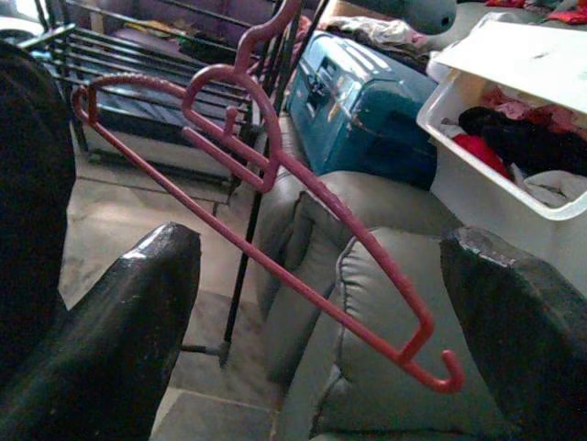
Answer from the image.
**the depth at the surface at (326, 405)?
A. 16 centimetres B. 26 centimetres C. 42 centimetres**
C. 42 centimetres

**the depth at the surface at (573, 96)?
A. 41 centimetres B. 78 centimetres**
A. 41 centimetres

**the depth at the surface at (196, 427)?
A. 150 centimetres B. 74 centimetres**
B. 74 centimetres

**the depth at the surface at (362, 364)?
A. 145 centimetres B. 75 centimetres C. 38 centimetres**
C. 38 centimetres

**the depth at the surface at (302, 118)?
A. 184 centimetres B. 92 centimetres**
B. 92 centimetres

**the depth at the surface at (531, 354)?
A. 11 centimetres B. 7 centimetres C. 18 centimetres**
B. 7 centimetres

**Say the depth of the surface at (143, 319).
A. 7 centimetres B. 10 centimetres**
A. 7 centimetres

